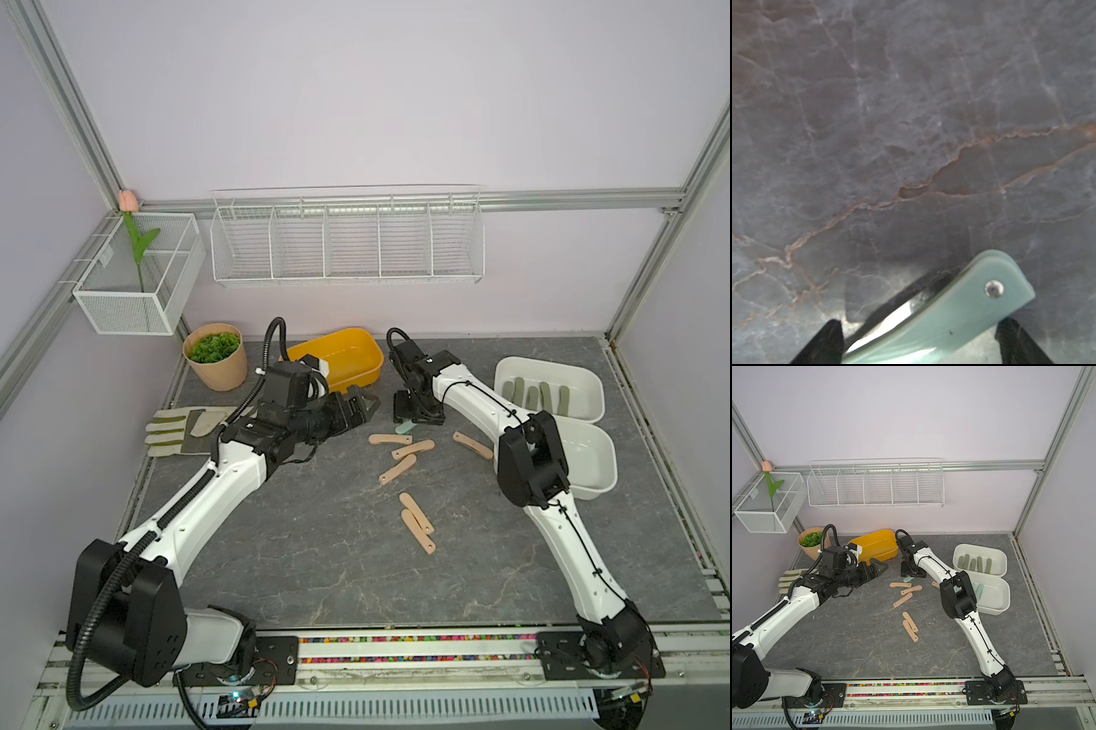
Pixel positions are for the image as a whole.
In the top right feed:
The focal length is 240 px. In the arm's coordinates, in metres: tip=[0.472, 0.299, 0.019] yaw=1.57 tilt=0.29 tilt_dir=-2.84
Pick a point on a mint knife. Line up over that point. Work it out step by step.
Mint knife: pixel (944, 312)
Where the gripper would land: (918, 336)
Offset right in the picture ≈ 0.009 m
Offset up in the picture ≈ 0.013 m
Picture right, in the arm's axes = (cos(yaw), sin(yaw)) = (cos(1.57), sin(1.57)) = (0.001, 1.000)
Picture up, in the arm's axes = (-sin(yaw), cos(yaw)) = (-1.000, 0.001)
Move = offset right × picture right + offset up × picture up = 0.009 × (0.001, 1.000) + 0.013 × (-1.000, 0.001) = (-0.013, 0.009) m
Target = tip + move = (0.472, 0.299) + (-0.013, 0.009) = (0.459, 0.308) m
Length of the move = √((-0.013)² + 0.009²) = 0.016 m
Lined up before the move (within 0.02 m)? 0.016 < 0.02, so yes
